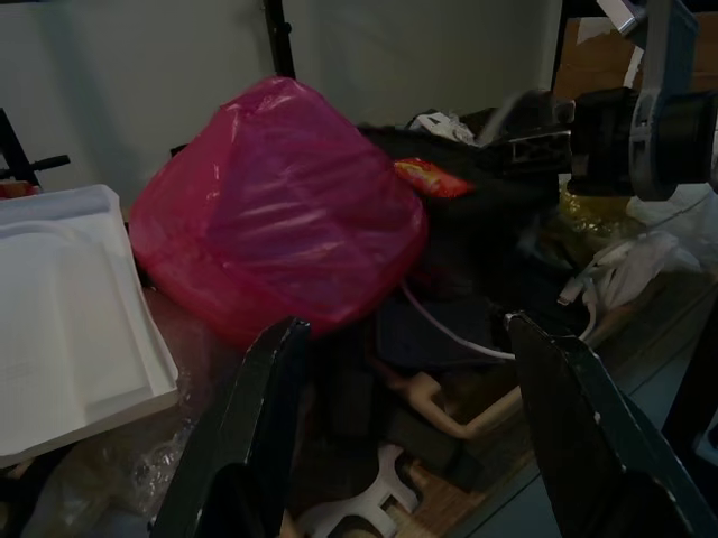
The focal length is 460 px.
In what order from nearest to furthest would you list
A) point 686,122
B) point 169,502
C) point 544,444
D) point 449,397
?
point 169,502 → point 544,444 → point 686,122 → point 449,397

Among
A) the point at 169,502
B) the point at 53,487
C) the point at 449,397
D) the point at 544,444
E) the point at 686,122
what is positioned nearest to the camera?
the point at 169,502

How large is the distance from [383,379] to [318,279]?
10.0 cm

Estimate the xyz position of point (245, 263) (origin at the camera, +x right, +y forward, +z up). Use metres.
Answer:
(-0.058, 0.223, 0.002)

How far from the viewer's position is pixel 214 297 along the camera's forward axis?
233 mm

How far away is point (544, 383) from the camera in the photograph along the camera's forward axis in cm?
8.8

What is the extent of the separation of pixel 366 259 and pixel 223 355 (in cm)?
9.4

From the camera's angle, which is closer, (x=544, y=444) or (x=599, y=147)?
(x=544, y=444)

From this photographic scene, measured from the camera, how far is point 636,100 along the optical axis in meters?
0.266

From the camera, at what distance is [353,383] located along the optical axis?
0.277 meters

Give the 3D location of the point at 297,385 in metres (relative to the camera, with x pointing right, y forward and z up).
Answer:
(-0.014, 0.093, -0.024)

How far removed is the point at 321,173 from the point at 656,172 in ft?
0.641

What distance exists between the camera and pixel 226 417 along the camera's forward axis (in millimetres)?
72

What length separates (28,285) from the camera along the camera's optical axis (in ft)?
0.795

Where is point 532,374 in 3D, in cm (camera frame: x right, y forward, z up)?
(3.5, 9.5, -2.2)

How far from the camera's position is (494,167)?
0.338 m

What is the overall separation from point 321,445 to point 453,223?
0.167 metres

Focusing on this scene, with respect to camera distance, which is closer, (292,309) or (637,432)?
(637,432)

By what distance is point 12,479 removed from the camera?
0.190 metres

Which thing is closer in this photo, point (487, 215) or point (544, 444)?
point (544, 444)

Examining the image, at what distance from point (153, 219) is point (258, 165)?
7.5 cm

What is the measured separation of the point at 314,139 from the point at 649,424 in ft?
0.687

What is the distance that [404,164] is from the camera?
0.353 m
